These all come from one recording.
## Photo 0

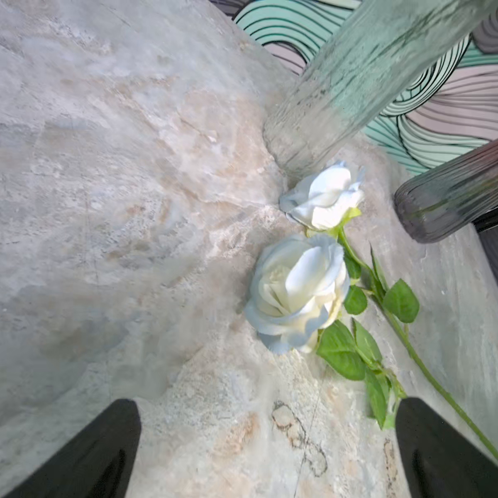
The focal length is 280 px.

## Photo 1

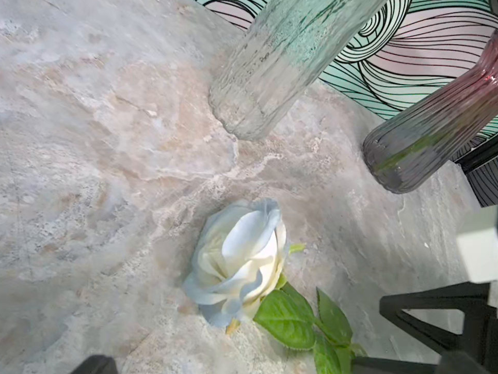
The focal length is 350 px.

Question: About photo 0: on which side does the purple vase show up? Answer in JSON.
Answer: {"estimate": "right"}

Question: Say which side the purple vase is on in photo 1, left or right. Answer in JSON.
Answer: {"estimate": "right"}

